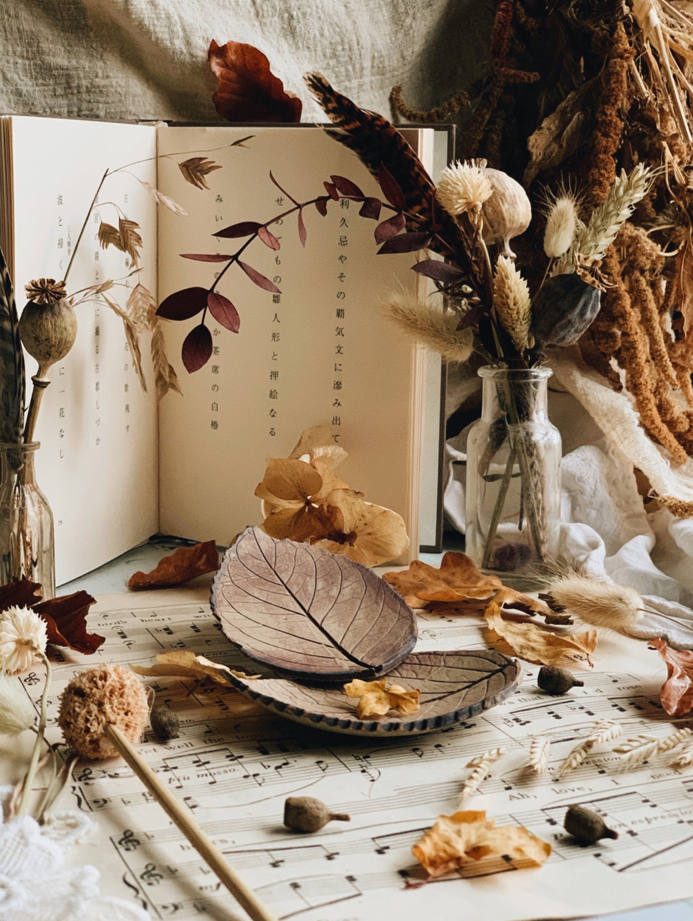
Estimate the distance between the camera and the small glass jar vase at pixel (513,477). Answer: That's 25.4 inches.
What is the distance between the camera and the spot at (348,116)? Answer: 23.5 inches or so.
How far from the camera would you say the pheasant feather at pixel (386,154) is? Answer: Looks like 23.7 inches.
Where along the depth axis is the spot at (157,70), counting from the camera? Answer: Estimated at 27.3 inches.
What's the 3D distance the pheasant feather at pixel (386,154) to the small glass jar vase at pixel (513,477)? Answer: It's about 6.2 inches.
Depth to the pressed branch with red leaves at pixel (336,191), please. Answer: I'd say 24.6 inches.
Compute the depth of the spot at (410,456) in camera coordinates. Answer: Roughly 25.8 inches from the viewpoint.
